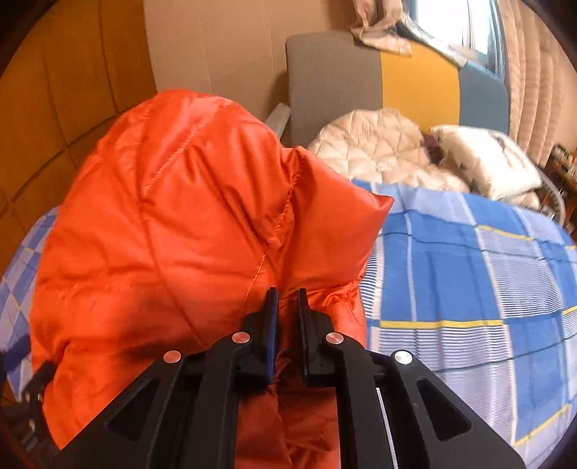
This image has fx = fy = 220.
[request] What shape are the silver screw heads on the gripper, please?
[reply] Round
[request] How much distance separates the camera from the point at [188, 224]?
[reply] Approx. 10.7 cm
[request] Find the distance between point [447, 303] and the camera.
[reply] Approx. 18.3 cm
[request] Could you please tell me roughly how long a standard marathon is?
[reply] About 42.2 km
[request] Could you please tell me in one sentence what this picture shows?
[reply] A black gripper is at a piece of shiny orange-red fabric in a bedroom, with a bed behind it.
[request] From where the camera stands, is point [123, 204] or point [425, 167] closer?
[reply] Point [123, 204]
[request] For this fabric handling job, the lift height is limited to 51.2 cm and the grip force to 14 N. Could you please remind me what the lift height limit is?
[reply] 51.2 cm
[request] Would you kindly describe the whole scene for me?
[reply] A bunched, shiny orange-red cloth item fills the left foreground, with the black fingers of a gripper in front of it. Behind it is a bed with a blue and white checked cover, cream bedding and a padded grey, yellow and blue headboard. Pale curtains hang by a window at the top right.
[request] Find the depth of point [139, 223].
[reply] Approx. 9.6 cm
